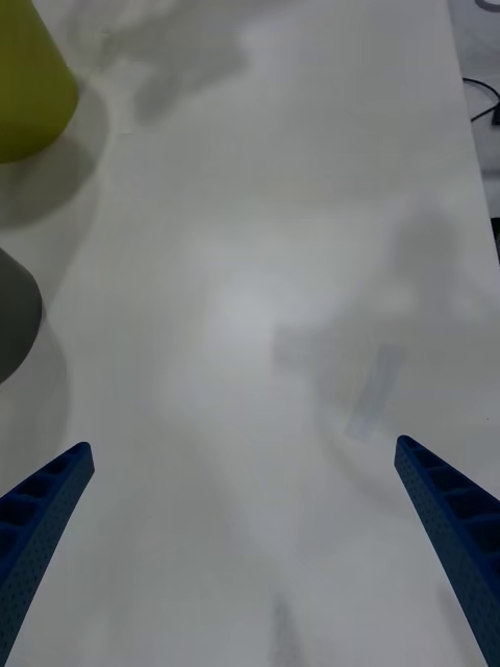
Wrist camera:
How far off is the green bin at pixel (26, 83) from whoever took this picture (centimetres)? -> Approximately 42.6 cm.
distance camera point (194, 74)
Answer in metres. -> 0.475 m from the camera.
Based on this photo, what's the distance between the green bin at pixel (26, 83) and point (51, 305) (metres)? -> Around 0.235 m.
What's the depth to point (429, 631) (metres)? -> Close to 0.272 m.
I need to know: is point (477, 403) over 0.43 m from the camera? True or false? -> False
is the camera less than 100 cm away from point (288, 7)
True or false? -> True
